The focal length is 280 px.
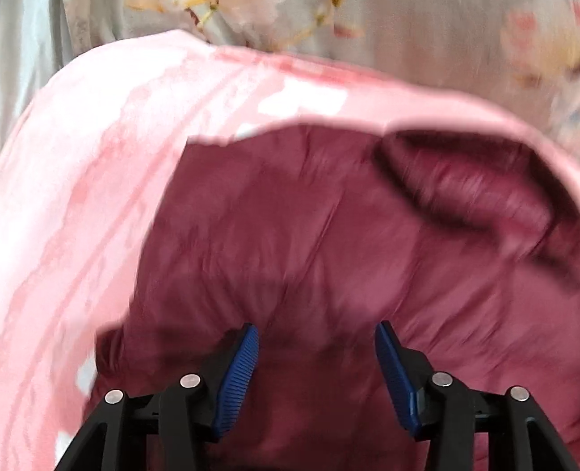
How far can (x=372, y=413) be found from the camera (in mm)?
111

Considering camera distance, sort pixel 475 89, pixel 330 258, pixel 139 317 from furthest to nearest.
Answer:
1. pixel 475 89
2. pixel 330 258
3. pixel 139 317

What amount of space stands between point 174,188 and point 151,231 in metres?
0.044

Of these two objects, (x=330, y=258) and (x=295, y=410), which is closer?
(x=295, y=410)

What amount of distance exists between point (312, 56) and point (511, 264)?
366 mm

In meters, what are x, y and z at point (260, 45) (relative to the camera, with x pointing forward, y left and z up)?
(0.343, 0.051, 0.289)

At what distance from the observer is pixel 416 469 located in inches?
3.45

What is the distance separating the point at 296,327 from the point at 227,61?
0.367 m

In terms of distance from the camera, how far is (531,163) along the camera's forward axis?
197 millimetres

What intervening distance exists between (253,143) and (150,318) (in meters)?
0.169

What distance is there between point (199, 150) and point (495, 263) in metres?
0.264

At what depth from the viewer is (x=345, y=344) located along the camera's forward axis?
0.444ft

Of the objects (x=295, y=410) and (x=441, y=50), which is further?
(x=441, y=50)

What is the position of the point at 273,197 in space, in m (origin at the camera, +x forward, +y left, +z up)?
(0.200, 0.012, 0.028)

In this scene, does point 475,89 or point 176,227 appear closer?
point 176,227

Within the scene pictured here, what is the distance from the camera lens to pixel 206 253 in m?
0.170

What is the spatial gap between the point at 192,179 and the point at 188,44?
0.282 m

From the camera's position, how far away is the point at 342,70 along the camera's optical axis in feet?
1.107

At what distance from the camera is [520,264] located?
0.532ft

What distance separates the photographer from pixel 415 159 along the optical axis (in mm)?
199

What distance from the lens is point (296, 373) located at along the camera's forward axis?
0.129 m

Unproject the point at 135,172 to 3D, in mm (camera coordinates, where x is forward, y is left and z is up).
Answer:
(234, 152, 63)

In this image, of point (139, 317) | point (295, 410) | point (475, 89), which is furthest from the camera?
point (475, 89)
